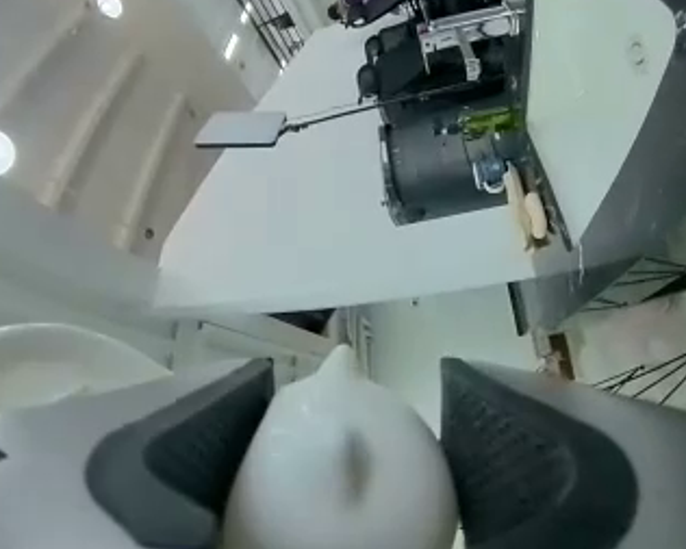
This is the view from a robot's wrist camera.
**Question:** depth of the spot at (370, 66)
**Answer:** I'd say 1.89 m.

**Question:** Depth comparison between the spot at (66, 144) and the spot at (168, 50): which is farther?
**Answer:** Farther: the spot at (168, 50)

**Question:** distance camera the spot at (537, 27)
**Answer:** Somewhere near 0.37 m.

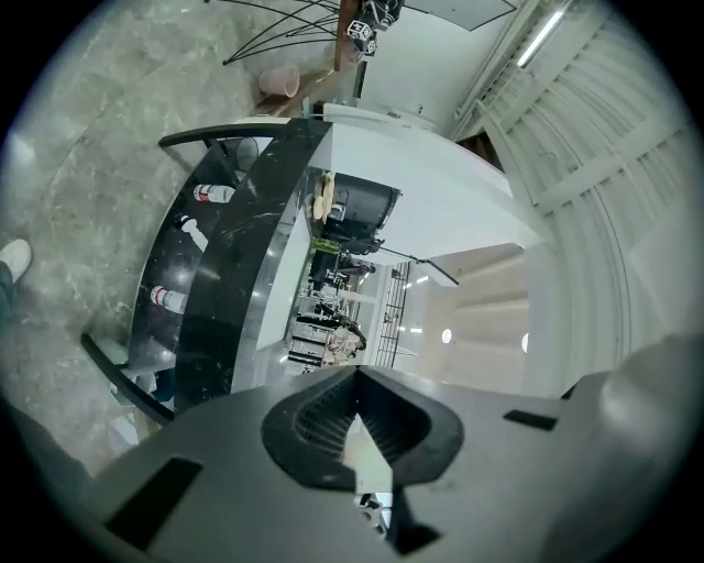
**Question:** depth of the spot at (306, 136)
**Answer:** I'd say 0.40 m.

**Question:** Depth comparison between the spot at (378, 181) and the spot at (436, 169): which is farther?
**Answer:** Farther: the spot at (378, 181)

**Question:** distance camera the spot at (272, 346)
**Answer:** Somewhere near 0.51 m.

